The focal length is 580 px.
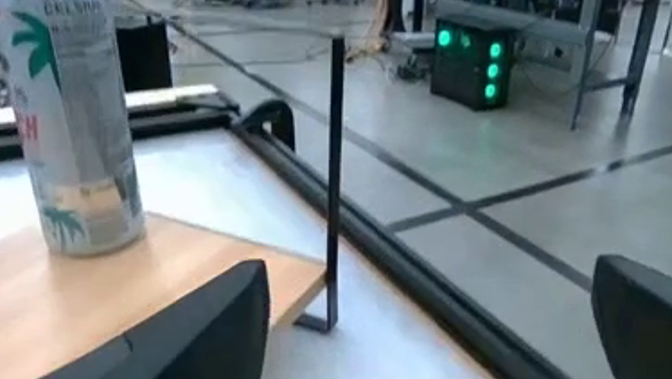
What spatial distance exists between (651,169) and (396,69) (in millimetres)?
1952

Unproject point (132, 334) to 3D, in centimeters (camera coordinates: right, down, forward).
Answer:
(-2.6, 1.8, 7.6)

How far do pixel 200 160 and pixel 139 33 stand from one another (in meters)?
2.290

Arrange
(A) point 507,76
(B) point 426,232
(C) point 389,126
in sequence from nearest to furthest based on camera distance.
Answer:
(B) point 426,232 → (C) point 389,126 → (A) point 507,76

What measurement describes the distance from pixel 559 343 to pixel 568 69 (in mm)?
2740

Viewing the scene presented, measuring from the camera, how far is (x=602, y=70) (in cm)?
388.6

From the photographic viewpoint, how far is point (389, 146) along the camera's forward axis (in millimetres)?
2873

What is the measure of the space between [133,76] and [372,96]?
1.497 metres

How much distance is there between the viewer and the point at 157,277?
325mm

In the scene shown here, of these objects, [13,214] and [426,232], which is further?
[426,232]

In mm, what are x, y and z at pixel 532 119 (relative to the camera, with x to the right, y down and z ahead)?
(1133, -402, 3325)

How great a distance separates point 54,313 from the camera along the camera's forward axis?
29.5cm

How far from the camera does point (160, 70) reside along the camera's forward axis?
2811 mm

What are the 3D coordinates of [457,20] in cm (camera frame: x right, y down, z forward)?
(72.2, -99.8, 346.2)

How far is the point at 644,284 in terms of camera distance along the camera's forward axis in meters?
0.092

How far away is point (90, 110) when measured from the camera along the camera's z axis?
319 millimetres

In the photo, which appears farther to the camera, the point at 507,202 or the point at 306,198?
the point at 507,202

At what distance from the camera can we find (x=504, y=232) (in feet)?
6.885

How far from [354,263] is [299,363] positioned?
0.110m

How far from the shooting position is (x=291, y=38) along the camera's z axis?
477.9 cm

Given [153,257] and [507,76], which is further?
[507,76]

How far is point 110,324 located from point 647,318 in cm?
25.7

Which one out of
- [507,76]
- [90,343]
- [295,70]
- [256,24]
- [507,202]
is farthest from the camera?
[256,24]
